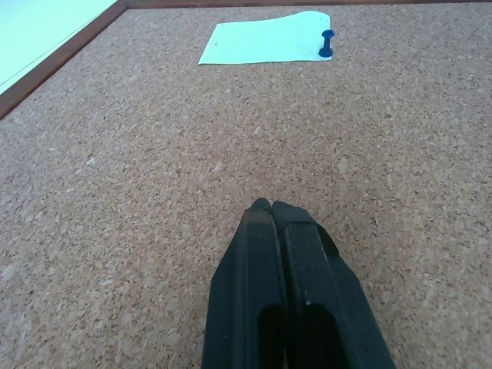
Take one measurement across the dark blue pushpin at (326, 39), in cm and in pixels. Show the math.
Actual size ≈ 1.4 cm
Opposite edges: (325, 57), (328, 30)
Size in pixels = √((328 - 325)² + (57 - 30)²) = 27 px
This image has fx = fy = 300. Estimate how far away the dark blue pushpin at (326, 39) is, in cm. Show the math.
Distance from the camera = focal length · actual size / size in pixels = 300 · 1.4 / 27 = 15.6 cm
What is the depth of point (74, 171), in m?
0.14
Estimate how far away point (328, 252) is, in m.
0.08
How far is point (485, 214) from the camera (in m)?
0.10
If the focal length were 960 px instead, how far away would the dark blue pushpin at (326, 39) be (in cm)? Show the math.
Distance from the camera = focal length · actual size / size in pixels = 960 · 1.4 / 27 = 49.8 cm
